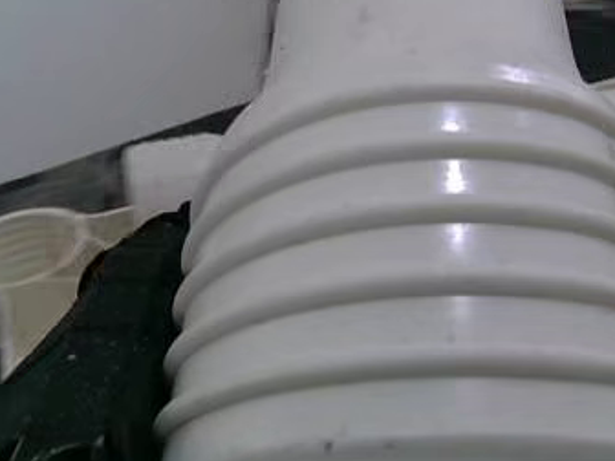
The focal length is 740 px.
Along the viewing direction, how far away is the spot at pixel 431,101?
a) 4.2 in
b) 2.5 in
b

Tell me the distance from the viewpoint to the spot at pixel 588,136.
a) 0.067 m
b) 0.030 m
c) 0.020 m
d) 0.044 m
a

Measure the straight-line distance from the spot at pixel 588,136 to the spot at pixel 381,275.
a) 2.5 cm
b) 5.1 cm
a

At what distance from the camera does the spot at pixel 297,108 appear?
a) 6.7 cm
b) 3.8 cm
a

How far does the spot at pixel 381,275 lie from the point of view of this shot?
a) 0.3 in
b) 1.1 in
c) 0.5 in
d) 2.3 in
d

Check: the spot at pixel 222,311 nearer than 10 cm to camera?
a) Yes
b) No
a

